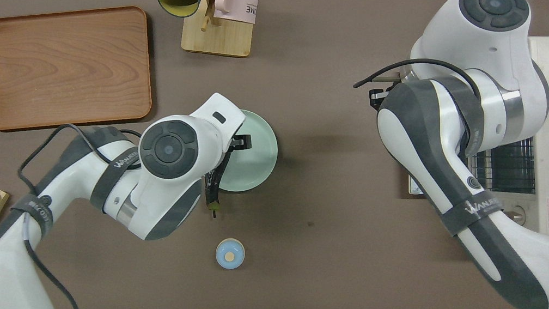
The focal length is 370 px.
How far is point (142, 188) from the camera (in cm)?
46.0
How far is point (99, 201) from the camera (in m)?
0.492
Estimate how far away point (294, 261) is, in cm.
83.2
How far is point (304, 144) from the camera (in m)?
0.848
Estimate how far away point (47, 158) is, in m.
0.843
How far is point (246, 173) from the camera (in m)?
0.842
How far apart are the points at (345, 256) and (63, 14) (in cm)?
85.7
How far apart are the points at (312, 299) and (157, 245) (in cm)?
36.3
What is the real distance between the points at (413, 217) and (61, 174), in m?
0.728
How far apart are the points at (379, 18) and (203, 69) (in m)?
0.433
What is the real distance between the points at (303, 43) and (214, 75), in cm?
22.2
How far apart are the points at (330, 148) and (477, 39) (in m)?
0.473
